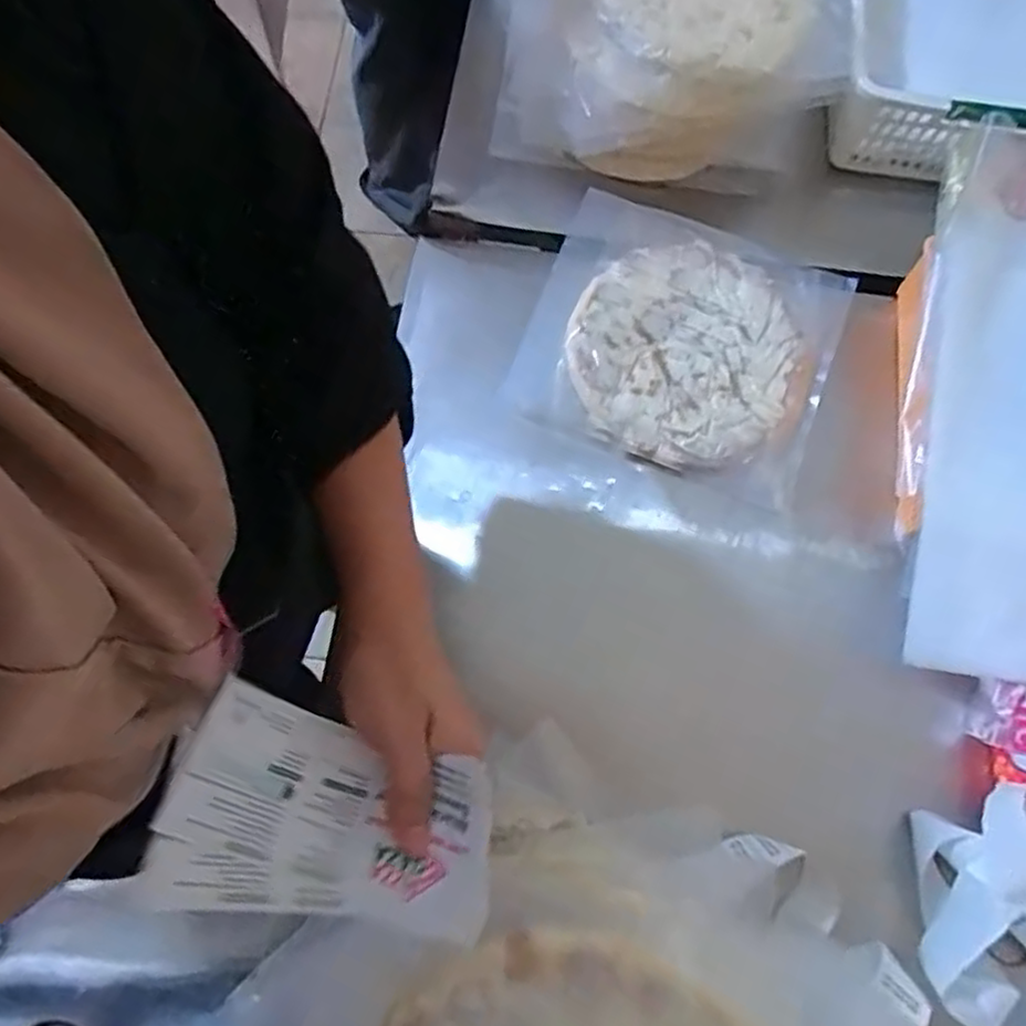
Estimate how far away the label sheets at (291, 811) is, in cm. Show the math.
Opposite edges: (152, 820), (488, 858)
Real span ≈ 14.7 cm
Span in the image = √((488 - 152)² + (858 - 820)²) = 338 px
Focal length ≈ 730 px
Distance from the camera = focal length × real span / span in the image = 730 × 14.7 / 338 = 31.7 cm
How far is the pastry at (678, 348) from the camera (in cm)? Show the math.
Opposite edges: (541, 294), (821, 398)
Real span ≈ 25.5 cm
Span in the image = √((821 - 541)² + (398 - 294)²) = 299 px
Distance from the camera = focal length × real span / span in the image = 730 × 25.5 / 299 = 62.3 cm
